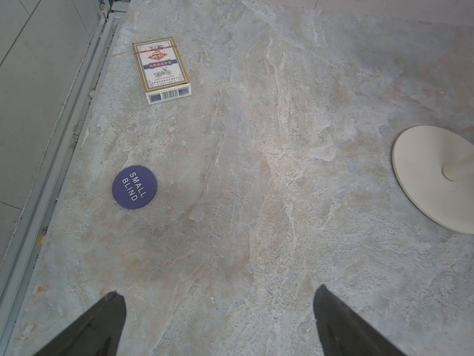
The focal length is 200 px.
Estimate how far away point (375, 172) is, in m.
0.252
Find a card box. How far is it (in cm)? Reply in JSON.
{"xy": [161, 70], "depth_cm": 26.7}
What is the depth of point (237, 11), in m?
0.352
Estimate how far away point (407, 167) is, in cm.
25.4
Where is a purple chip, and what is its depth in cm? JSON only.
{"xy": [134, 186], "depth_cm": 22.1}
